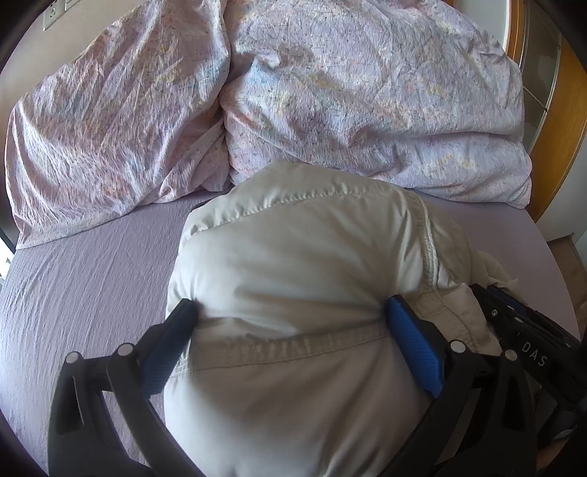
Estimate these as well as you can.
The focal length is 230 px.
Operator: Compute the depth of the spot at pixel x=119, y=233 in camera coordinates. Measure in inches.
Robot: 9.5 in
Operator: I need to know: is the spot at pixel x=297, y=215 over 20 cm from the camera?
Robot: no
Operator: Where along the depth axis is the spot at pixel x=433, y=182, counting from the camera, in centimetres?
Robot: 26.8 cm
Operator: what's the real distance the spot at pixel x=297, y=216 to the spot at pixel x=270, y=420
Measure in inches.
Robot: 3.8 in
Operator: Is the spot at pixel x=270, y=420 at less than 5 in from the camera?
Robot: yes
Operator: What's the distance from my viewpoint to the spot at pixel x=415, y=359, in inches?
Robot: 3.0 in
